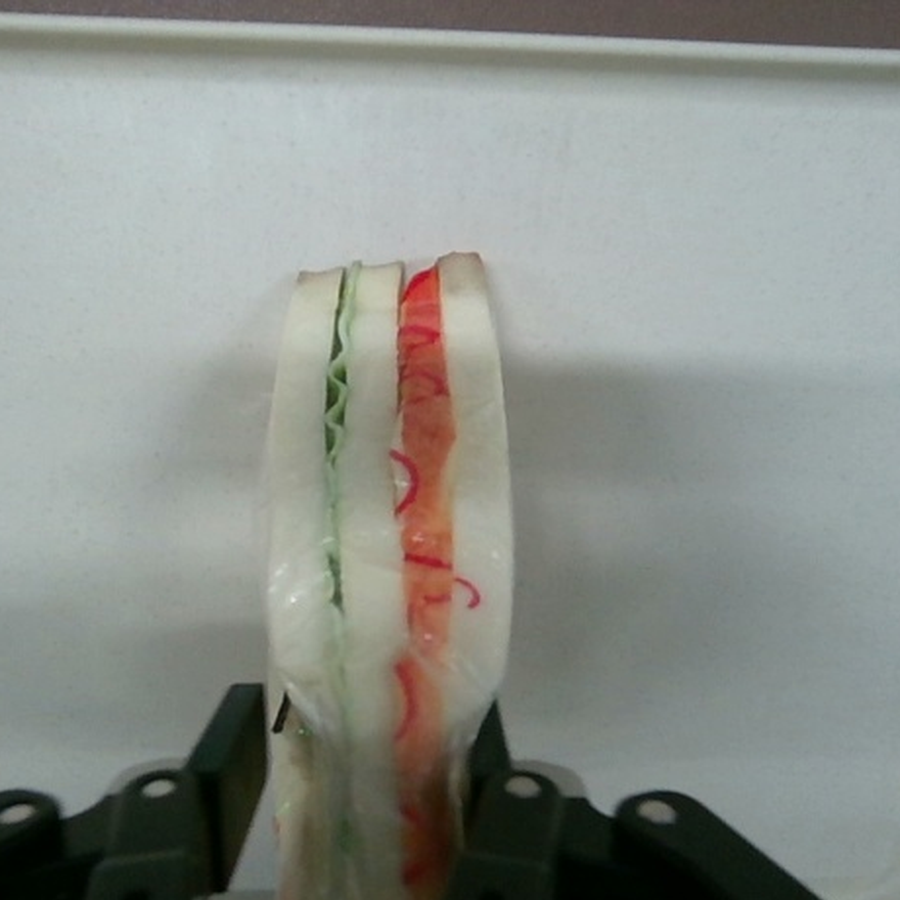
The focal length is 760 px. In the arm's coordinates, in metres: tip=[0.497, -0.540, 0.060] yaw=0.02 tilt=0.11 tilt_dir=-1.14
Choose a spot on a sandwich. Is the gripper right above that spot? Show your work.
Sandwich: at (388, 587)
Where the gripper would land: (365, 722)
Gap right in the picture ~ 0.005 m
Gap up in the picture ~ 0.041 m
Picture right, in the arm's axes = (cos(yaw), sin(yaw)) = (cos(0.02), sin(0.02)) = (1.000, 0.020)
Picture up, in the arm's axes = (-sin(yaw), cos(yaw)) = (-0.020, 1.000)
Move = gap right * picture right + gap up * picture up = 0.005 * (1.000, 0.020) + 0.041 * (-0.020, 1.000) = (0.004, 0.041) m
New position = tip + move = (0.497, -0.540) + (0.004, 0.041) = (0.501, -0.499) m
Length of the move = sqrt(0.004**2 + 0.041**2) = 0.041 m
Lined up (within 0.02 m)? 0.041 >= 0.02, so no
